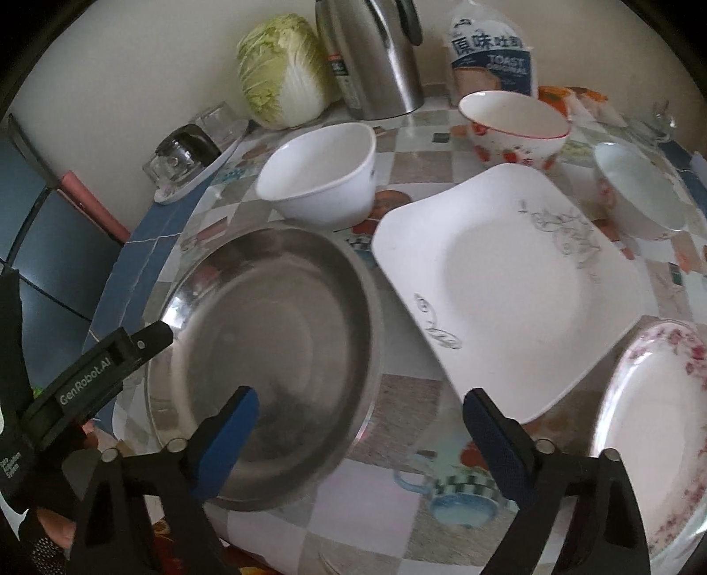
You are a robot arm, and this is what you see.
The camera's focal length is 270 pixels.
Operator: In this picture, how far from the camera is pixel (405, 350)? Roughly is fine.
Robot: That's 7 inches.
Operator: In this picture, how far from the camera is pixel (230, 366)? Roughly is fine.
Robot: That's 8 inches.
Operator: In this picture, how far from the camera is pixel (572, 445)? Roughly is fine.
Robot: That's 5 inches.
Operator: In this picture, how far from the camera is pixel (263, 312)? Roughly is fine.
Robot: That's 9 inches.
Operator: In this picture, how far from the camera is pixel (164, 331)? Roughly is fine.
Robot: That's 6 inches.
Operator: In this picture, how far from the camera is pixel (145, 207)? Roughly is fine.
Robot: That's 35 inches.
